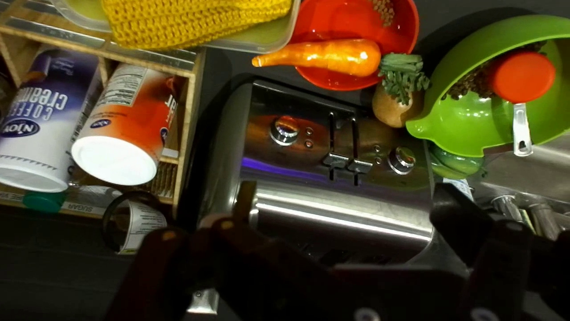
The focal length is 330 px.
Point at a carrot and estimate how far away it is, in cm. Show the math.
Position in the image: (341, 55)
Edges: (254, 58), (380, 58)
Span in pixels = 380 - 254 = 126 px
True span ≈ 14.1 cm
Distance = focal length · true span / span in pixels = 330 · 14.1 / 126 = 36.9 cm
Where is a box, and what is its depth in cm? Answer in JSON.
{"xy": [187, 125], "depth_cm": 41.2}
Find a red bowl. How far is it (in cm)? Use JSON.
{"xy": [330, 82], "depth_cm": 39.9}
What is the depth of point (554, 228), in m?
0.671
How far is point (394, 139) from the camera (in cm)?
45.7
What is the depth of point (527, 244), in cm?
10.5
